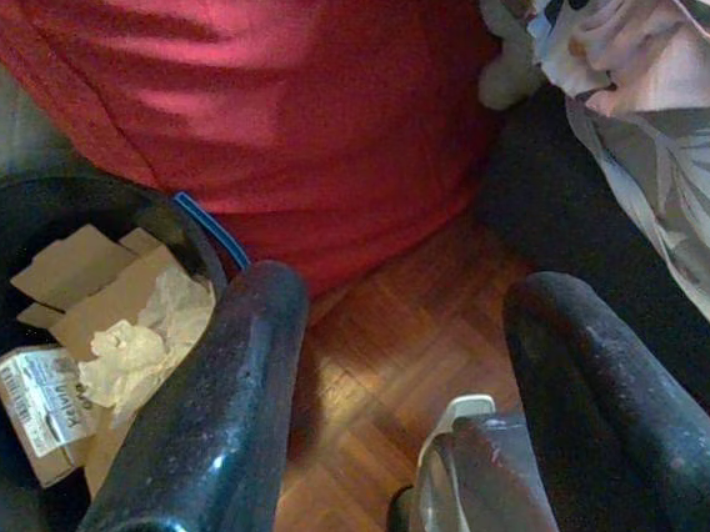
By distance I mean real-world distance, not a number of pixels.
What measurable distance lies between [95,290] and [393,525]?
0.406 m

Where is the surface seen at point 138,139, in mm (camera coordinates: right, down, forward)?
(-143, -83, 332)

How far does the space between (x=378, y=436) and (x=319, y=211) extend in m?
0.286

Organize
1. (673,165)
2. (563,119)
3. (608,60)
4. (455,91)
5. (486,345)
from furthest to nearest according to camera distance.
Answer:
(486,345), (455,91), (563,119), (673,165), (608,60)

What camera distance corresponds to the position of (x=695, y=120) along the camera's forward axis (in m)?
0.323

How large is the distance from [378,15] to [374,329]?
1.239 feet

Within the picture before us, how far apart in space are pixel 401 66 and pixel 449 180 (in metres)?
0.194

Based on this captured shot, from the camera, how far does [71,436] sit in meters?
0.471

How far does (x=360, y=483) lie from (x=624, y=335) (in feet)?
1.856

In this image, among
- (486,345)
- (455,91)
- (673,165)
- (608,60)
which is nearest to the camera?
(608,60)

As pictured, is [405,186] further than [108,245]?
Yes

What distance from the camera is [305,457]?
59.4 cm

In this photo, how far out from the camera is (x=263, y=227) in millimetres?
459

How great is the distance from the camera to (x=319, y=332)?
63.9 cm

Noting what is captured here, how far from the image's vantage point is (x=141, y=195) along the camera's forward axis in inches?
15.82

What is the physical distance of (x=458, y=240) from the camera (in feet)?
2.168

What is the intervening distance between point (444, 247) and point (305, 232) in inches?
9.09

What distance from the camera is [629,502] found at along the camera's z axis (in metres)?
0.059

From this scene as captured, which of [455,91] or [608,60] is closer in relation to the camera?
[608,60]

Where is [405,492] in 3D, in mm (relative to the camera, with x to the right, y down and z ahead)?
(58, 260, 570)

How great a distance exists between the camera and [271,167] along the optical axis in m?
0.402

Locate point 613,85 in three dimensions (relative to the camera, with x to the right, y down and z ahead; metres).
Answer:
(0.169, -0.119, 0.322)

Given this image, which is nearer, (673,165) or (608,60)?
(608,60)
